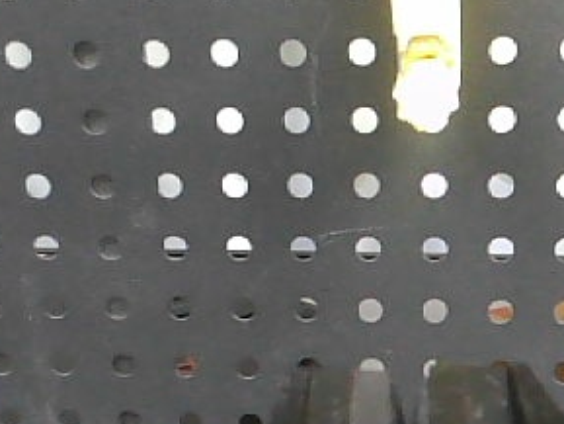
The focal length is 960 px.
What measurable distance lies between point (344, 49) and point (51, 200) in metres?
0.081

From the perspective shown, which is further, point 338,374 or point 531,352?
point 531,352

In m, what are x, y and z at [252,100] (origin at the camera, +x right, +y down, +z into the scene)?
(-0.007, -0.026, 0.227)

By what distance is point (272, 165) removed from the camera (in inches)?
9.09

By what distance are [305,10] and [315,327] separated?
7.8 cm

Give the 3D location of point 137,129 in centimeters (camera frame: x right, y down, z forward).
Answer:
(-3.4, -1.9, 23.4)

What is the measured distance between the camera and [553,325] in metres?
0.229

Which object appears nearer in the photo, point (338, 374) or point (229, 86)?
point (338, 374)

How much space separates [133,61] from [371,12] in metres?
0.056

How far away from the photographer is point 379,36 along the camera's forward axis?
21.6cm

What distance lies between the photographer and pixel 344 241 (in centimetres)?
23.3

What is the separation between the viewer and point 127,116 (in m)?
0.233

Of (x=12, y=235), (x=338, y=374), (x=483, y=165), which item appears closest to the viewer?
(x=338, y=374)

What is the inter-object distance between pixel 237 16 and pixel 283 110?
2.4 cm

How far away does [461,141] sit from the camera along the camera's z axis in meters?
0.220

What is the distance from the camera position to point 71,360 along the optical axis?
0.259 m

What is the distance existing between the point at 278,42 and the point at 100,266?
7.3cm

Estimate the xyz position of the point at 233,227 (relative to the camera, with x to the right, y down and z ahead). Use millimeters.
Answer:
(-12, 4, 238)

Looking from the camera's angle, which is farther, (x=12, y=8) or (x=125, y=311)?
(x=125, y=311)

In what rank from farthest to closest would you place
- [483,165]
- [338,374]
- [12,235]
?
[12,235] > [483,165] > [338,374]

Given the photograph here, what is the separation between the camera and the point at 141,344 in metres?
0.253

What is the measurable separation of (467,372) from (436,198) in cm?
12.3

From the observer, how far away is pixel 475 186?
0.223 meters
